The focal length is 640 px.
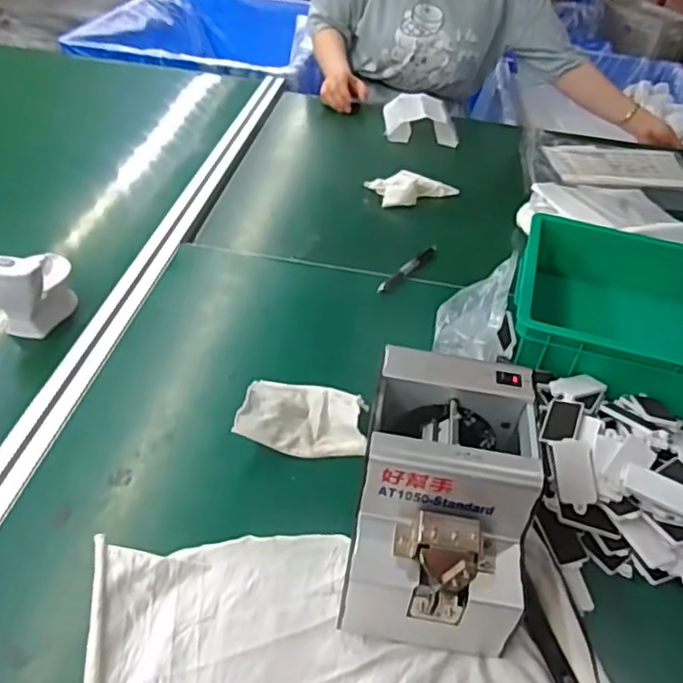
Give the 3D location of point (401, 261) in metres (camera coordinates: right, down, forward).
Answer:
(0.086, -0.111, 0.880)

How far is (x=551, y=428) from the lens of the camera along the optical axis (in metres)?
0.60

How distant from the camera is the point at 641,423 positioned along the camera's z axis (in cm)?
63.6

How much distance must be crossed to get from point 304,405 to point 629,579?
33.9 cm

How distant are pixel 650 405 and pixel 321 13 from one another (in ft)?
3.54

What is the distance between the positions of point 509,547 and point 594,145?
0.97 m

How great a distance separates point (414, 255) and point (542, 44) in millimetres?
733

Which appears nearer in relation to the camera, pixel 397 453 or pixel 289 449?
pixel 397 453

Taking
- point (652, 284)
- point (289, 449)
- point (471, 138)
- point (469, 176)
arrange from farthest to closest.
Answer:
1. point (471, 138)
2. point (469, 176)
3. point (652, 284)
4. point (289, 449)

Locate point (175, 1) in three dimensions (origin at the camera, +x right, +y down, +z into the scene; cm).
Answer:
(-44.3, -92.1, 175.2)

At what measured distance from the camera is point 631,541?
1.783 ft

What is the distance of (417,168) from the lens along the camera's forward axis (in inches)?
43.02

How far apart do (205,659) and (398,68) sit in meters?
1.20

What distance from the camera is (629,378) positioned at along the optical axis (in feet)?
2.21

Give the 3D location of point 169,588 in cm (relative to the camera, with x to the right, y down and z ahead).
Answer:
(-13.3, 19.3, 50.0)

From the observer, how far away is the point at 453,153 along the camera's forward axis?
44.91 inches

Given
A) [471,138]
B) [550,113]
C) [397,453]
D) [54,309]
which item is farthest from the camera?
[550,113]

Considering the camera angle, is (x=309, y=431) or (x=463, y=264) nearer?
(x=309, y=431)

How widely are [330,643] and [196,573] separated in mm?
121

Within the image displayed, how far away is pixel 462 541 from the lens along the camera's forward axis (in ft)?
1.43

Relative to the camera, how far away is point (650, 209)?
99.9 cm

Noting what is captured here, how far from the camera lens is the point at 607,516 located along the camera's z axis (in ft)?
1.83

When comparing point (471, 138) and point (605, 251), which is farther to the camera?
point (471, 138)
